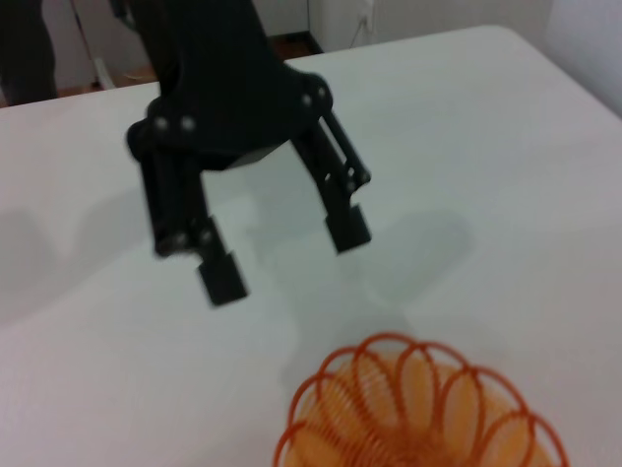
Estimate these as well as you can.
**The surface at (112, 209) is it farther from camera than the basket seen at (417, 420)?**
yep

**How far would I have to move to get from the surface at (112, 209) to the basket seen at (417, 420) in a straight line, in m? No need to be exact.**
0.31 meters

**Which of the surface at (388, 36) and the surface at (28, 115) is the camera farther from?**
the surface at (388, 36)

